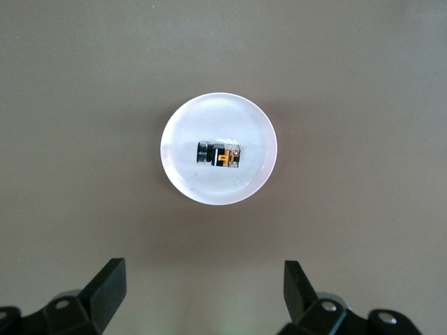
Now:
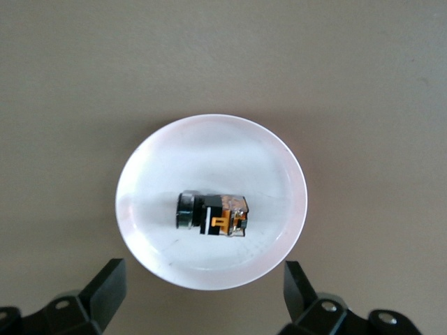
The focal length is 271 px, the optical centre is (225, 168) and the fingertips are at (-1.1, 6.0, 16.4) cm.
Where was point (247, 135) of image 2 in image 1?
[239, 105]
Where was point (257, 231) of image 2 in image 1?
[247, 168]
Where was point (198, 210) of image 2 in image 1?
[210, 151]
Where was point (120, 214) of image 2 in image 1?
[162, 155]
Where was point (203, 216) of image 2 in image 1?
[213, 154]
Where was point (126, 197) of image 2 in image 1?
[165, 145]
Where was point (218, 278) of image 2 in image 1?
[223, 197]
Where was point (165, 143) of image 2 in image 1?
[189, 111]
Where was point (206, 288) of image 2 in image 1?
[216, 204]
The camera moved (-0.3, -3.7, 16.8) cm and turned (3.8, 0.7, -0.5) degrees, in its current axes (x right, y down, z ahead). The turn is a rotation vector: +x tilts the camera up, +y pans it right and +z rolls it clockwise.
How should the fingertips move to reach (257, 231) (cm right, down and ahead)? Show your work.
Match in image 1: (247, 168)
Lens distortion: small
Corrected for the turn = (247, 168) rotated by (-3.8, -0.7, 0.5) degrees = (244, 186)
Disparity in y = 186 - 231 = -45 px
Pixels from centre = 186 - 168 = 18 px
Depth = (focal length * move down - pixels from centre * move ahead) / disparity = (271 * (-3.7) - 18 * 16.8) / (-45) = (-1002.7 - 302.4) / (-45) = -1305.1 / (-45) = 29.0 cm
Right of the camera = (x - centre x) * depth / focal length = (257 - 225) * 29.0 / 271 = 3.4 cm
Down from the camera = (y - centre y) * depth / focal length = (231 - 168) * 29.0 / 271 = 6.7 cm
Offset = (right, down, depth) - fingertips = (3.4, 6.7, 29.0) - (-1.1, 6.0, 16.4) = (4.5, 0.7, 12.6) cm
Between the fingers? no
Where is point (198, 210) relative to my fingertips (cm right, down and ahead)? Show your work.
Match in image 1: (210, 151)
Lens distortion: small
Corrected for the turn = (210, 151) rotated by (-3.8, -0.7, 0.5) degrees = (207, 169)
Disparity in y = 169 - 210 = -41 px
Pixels from centre = 169 - 168 = 1 px
Depth = (focal length * move down - pixels from centre * move ahead) / disparity = (271 * (-3.7) - 1 * 16.8) / (-41) = (-1002.7 - 16.8) / (-41) = -1019.5 / (-41) = 24.9 cm
Right of the camera = (x - centre x) * depth / focal length = (198 - 225) * 24.9 / 271 = -2.5 cm
Down from the camera = (y - centre y) * depth / focal length = (210 - 168) * 24.9 / 271 = 3.9 cm
Offset = (right, down, depth) - fingertips = (-2.5, 3.9, 24.9) - (-1.1, 6.0, 16.4) = (-1.4, -2.1, 8.5) cm
Between the fingers? no
